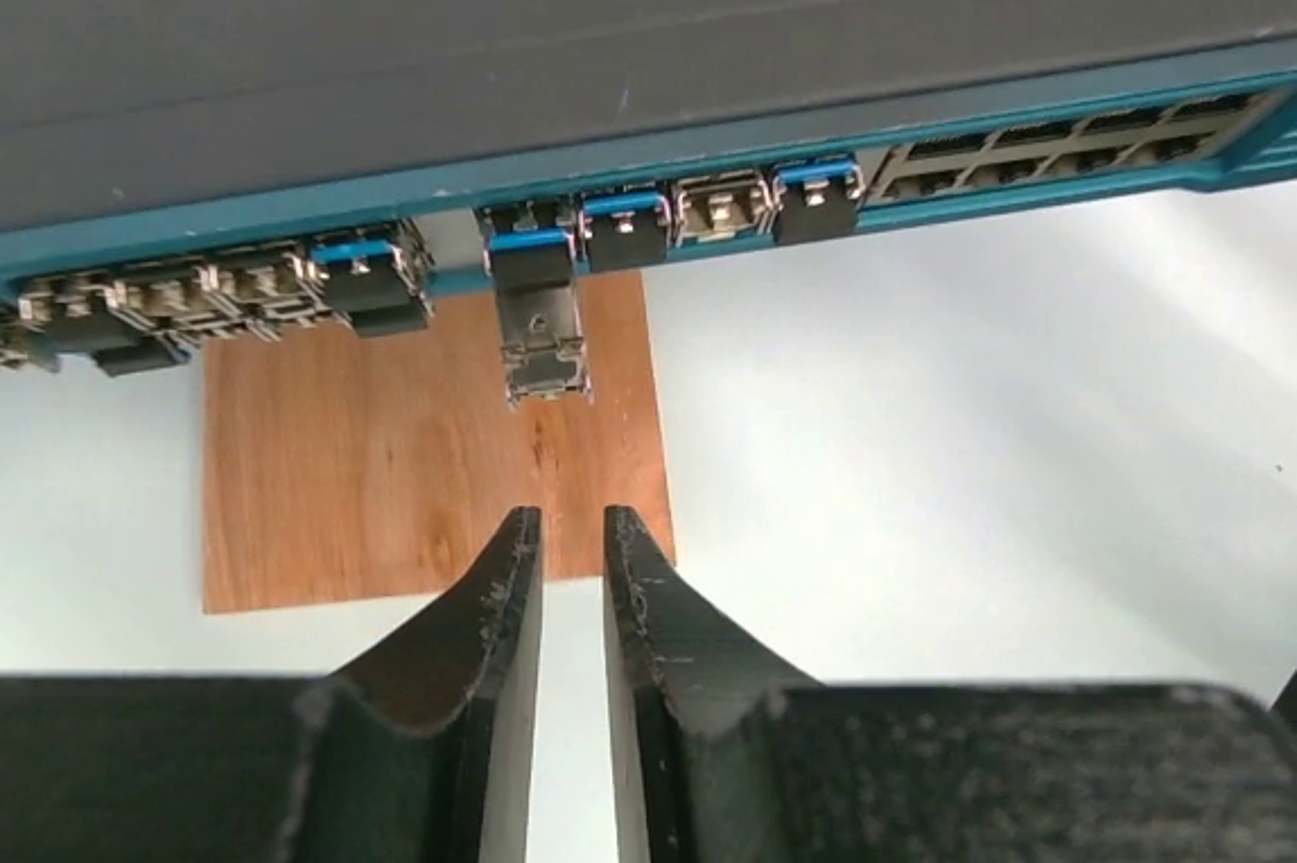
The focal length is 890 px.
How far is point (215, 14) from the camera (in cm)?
13.0
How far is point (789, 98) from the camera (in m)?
0.123
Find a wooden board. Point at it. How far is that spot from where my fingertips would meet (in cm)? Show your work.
Where the fingertips would meet: at (570, 525), depth ~ 14.9 cm
Wooden board: at (364, 464), depth ~ 41.8 cm
Forward = object depth - fingertip depth = 41.8 - 14.9 = 26.9 cm
Right of the fingertips ~ -10.1 cm
Down from the fingertips ~ 0.3 cm
Total distance = sqrt(forward**2 + right**2 + down**2) = sqrt(26.9**2 + (-10.1)**2 + 0.3**2) = 28.7 cm
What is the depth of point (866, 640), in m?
0.410
